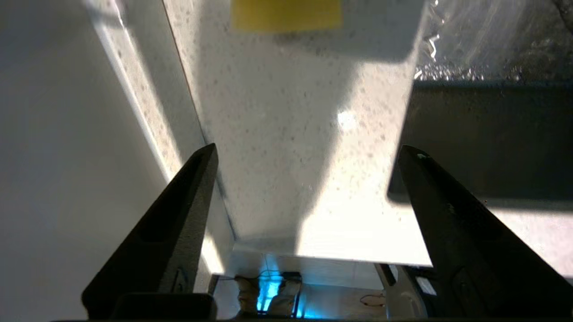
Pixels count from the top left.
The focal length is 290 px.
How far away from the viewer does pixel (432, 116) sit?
It's about 33.4 cm away.
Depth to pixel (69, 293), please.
Roughly 20.1 cm.
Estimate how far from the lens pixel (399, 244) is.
I'd estimate 31.9 cm.
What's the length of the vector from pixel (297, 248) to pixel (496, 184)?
Best guess: 21.4 cm.
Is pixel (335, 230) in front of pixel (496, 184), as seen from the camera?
no
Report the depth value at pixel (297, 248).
Close to 34.3 cm.
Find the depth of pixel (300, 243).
Maybe 34.0 cm.
